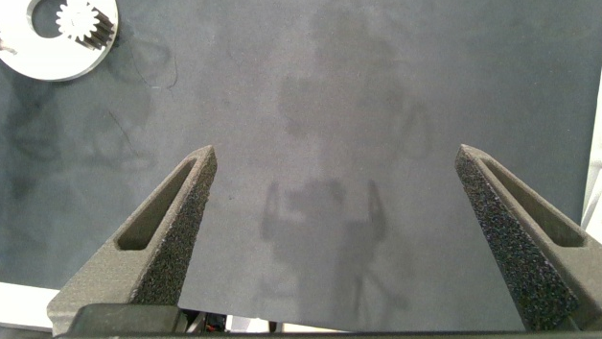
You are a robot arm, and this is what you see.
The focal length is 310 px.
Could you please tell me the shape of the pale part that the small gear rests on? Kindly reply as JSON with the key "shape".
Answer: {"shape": "ring"}
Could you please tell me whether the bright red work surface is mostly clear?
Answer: It's mostly clear, but dark grey, not red.
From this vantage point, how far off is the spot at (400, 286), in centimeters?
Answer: 33.7 cm.
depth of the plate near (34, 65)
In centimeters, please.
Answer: 34.7 cm.
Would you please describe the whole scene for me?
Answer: Two gripper fingers with dark, rough inner faces reach in over a mostly empty dark grey surface. A pale round part with a small white gear on it is partly visible in the top-left corner. Soft shadows fall across the middle of the surface.
